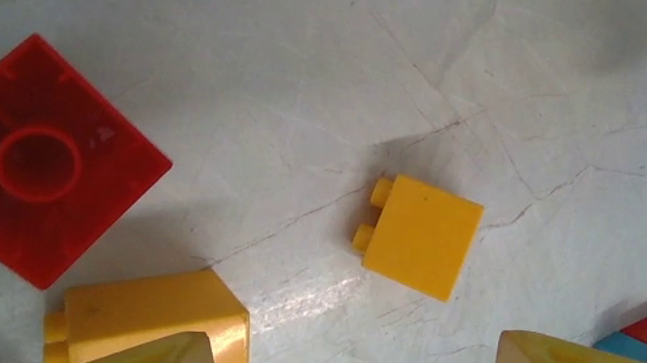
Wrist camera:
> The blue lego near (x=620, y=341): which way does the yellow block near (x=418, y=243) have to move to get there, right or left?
right
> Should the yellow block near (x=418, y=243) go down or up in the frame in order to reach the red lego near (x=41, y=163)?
up
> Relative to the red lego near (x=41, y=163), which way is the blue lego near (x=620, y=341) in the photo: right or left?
right
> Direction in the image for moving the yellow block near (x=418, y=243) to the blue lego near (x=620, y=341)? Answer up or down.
down
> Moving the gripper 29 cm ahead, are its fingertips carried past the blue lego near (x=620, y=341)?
Yes
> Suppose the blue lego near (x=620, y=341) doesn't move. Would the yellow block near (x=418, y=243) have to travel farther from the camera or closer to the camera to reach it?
farther
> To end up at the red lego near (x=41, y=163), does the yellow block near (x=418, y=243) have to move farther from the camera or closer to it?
closer
